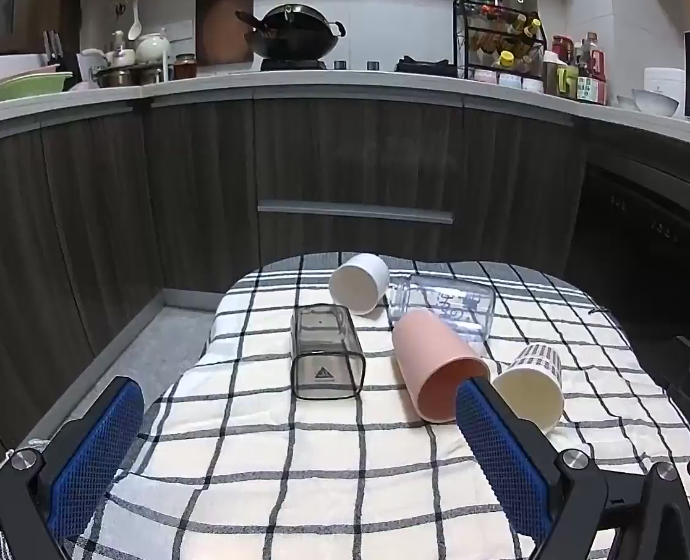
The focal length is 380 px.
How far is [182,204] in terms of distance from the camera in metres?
1.146

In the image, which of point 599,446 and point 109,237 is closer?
point 599,446

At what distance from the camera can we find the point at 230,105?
3.249 feet

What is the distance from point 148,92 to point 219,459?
3.662ft

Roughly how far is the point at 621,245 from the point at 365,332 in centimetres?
76.6

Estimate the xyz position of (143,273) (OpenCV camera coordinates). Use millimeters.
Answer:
(-677, -20, 1155)

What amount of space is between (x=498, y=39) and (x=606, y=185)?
2.459ft

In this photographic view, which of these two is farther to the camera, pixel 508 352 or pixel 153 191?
pixel 153 191

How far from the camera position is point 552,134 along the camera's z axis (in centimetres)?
94.3

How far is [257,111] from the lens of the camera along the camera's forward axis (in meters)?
0.997

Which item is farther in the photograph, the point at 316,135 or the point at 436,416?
the point at 316,135

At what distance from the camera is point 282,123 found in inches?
39.76

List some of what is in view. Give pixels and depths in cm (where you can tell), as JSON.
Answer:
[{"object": "white cup", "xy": [360, 282], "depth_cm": 47.3}, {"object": "clear printed glass", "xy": [446, 307]}, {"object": "wok", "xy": [298, 32], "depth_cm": 102.8}, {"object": "pink cup", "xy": [434, 369], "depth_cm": 30.4}, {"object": "checked cloth", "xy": [304, 471], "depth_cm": 27.4}, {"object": "smoky square cup", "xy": [326, 353], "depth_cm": 41.0}]

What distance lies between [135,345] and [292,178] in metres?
0.756

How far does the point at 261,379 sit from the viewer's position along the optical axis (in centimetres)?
36.9

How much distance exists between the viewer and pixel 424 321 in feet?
1.220

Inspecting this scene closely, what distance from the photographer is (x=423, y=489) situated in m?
0.262

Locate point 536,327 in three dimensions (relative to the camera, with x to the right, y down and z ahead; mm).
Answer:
(268, 66, 479)
